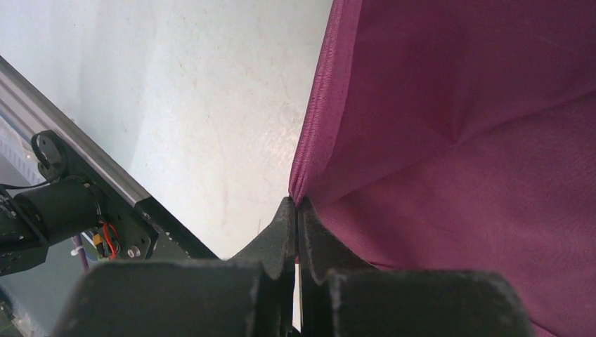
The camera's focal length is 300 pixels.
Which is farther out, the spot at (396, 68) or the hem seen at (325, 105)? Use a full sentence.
Measured from the camera, the farther of the spot at (396, 68) and the hem seen at (325, 105) is the spot at (396, 68).
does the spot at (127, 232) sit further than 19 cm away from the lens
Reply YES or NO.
YES
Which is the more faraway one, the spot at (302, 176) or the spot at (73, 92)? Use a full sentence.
Of the pair the spot at (302, 176) and the spot at (73, 92), the one farther out is the spot at (73, 92).
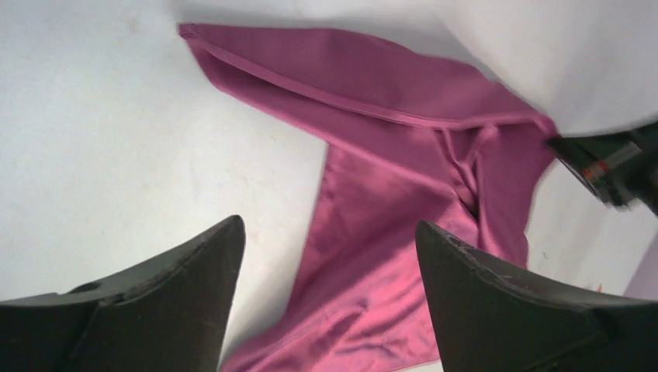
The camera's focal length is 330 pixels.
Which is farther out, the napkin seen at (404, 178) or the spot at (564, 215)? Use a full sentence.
Measured from the camera, the farther of the napkin seen at (404, 178) and the spot at (564, 215) is the spot at (564, 215).
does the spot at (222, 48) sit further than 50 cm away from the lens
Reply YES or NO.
NO
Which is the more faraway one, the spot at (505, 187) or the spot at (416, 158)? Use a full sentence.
Of the pair the spot at (505, 187) and the spot at (416, 158), the one farther out is the spot at (505, 187).
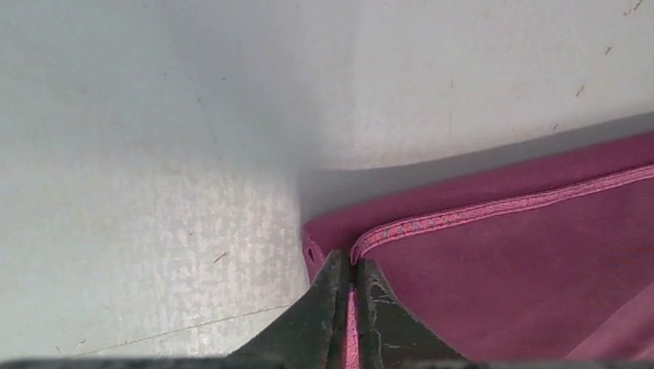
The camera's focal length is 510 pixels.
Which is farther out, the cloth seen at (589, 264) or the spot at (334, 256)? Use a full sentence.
Measured from the camera, the farther of the cloth seen at (589, 264) and the spot at (334, 256) is the cloth seen at (589, 264).
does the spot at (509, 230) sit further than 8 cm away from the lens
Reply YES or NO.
YES
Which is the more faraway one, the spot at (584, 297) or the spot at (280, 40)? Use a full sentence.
Of the pair the spot at (584, 297) and the spot at (280, 40), the one farther out is the spot at (584, 297).
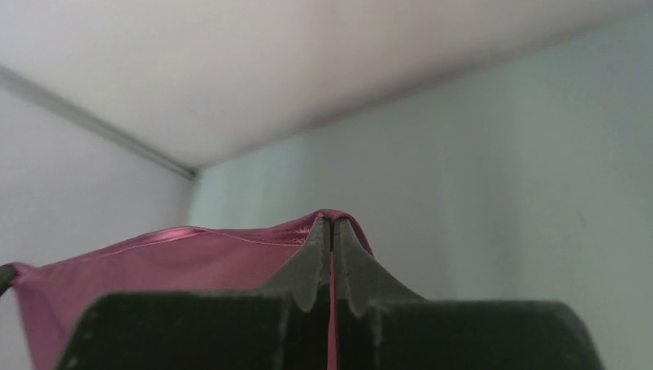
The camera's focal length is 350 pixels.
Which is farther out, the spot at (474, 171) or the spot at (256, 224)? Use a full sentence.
Measured from the camera, the farther of the spot at (474, 171) and the spot at (256, 224) is the spot at (256, 224).
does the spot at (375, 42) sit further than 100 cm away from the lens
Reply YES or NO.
NO
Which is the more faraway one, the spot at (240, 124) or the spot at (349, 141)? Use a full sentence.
Of the pair the spot at (240, 124) and the spot at (349, 141), the one farther out is the spot at (240, 124).
